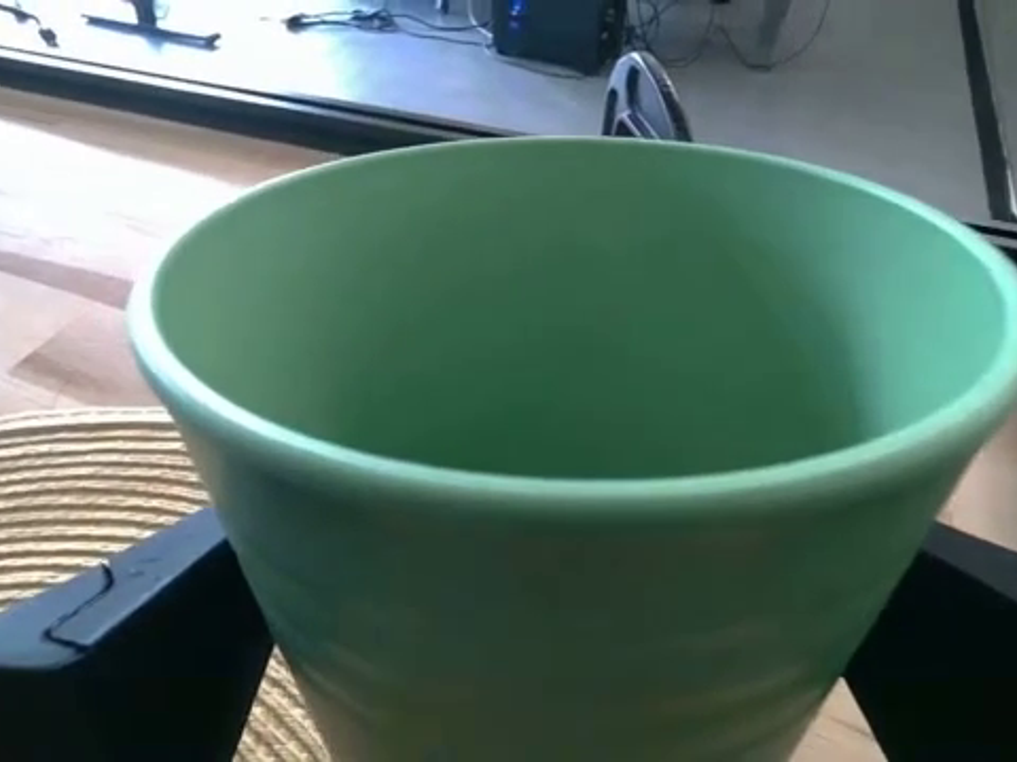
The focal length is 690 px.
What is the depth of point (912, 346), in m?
0.079
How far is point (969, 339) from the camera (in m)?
0.068
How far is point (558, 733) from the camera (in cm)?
6.3
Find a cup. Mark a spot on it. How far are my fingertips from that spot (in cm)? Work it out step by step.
Where the fingertips would meet: at (555, 499), depth ≈ 10.9 cm
Cup: at (581, 424), depth ≈ 12.6 cm
Forward = object depth - fingertip depth = 12.6 - 10.9 = 1.7 cm
Right of the fingertips ≈ 0.6 cm
Down from the fingertips ≈ -1.1 cm
Straight-line distance = √(forward² + right² + down²) = √(1.7² + 0.6² + (-1.1)²) = 2.1 cm
